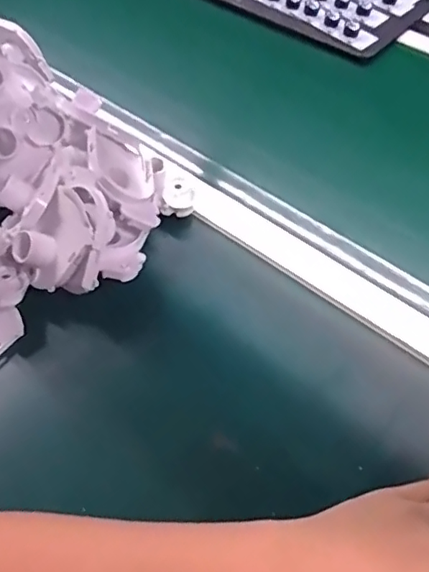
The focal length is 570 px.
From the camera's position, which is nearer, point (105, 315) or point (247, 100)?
point (105, 315)

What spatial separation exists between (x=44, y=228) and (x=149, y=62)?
1.966ft

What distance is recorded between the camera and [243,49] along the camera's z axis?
2.849 feet

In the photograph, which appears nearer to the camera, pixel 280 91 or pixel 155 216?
pixel 155 216

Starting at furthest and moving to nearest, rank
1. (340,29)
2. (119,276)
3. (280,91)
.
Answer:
(280,91)
(340,29)
(119,276)

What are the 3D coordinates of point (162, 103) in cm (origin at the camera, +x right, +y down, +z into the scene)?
(-9.4, -32.7, 100.7)

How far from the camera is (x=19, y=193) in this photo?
1.557ft

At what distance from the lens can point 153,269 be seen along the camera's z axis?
0.514 m

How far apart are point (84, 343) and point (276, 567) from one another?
0.779 feet

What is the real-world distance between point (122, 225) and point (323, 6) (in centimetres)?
48.2

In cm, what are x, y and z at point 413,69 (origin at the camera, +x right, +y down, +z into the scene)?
(23.9, -26.1, 69.4)

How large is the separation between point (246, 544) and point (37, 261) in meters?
0.276

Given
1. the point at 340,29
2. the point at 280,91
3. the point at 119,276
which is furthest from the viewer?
the point at 280,91

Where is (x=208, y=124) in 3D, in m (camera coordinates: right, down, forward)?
(-0.011, -0.279, 0.980)

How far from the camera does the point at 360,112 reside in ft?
2.468

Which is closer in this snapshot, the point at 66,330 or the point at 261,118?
the point at 66,330

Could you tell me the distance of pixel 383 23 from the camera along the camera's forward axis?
76.9 centimetres

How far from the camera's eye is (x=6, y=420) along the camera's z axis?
42.5 cm

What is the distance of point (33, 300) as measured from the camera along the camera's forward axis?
457mm

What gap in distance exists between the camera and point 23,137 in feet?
1.552

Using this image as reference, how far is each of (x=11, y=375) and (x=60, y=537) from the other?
16.9cm

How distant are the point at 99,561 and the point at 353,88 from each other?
64.8 cm

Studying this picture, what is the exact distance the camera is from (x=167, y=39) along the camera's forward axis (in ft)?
3.050
